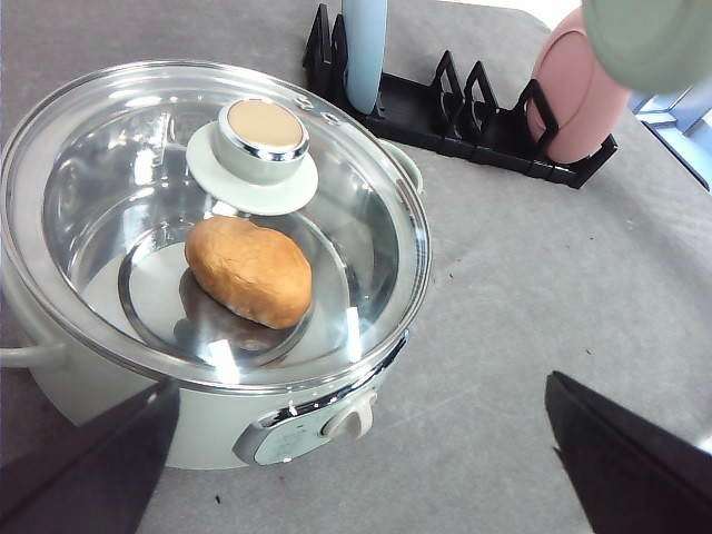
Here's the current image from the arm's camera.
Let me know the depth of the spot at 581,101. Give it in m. 0.610
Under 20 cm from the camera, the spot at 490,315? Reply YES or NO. NO
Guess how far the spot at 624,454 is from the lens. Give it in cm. 8.3
